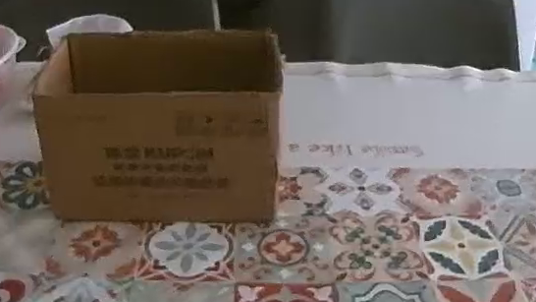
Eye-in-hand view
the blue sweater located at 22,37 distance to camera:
no blue sweater visible
